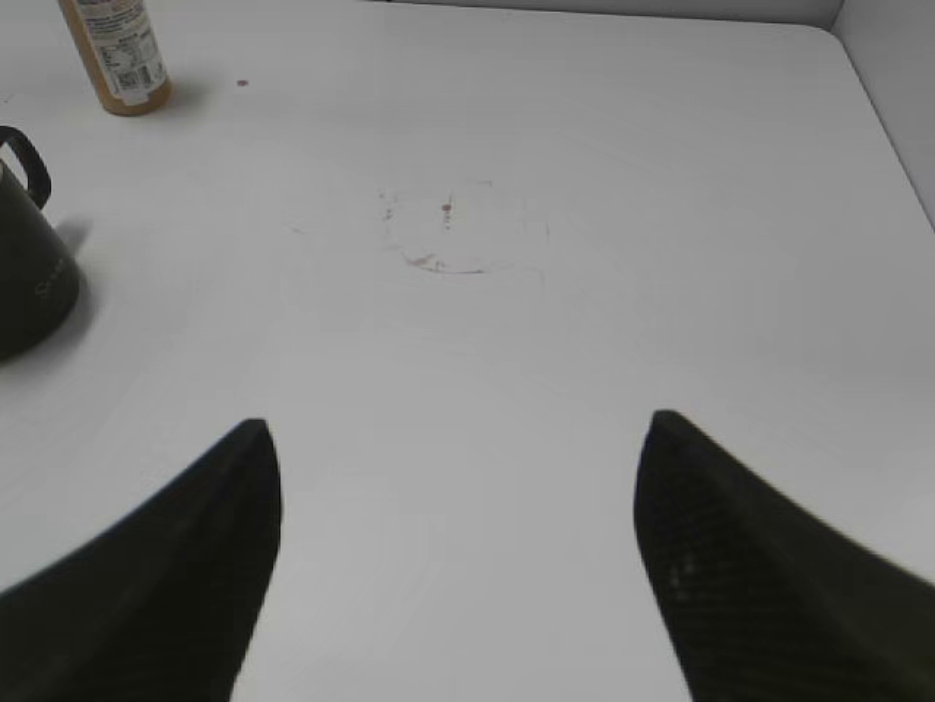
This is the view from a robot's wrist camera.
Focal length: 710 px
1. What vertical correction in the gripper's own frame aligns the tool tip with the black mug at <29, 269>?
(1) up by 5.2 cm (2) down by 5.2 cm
2
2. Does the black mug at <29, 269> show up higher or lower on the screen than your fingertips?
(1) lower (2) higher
2
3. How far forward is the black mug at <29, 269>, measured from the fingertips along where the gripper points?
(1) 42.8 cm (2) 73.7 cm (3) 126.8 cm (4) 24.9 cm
4
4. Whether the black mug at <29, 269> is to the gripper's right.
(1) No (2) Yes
1
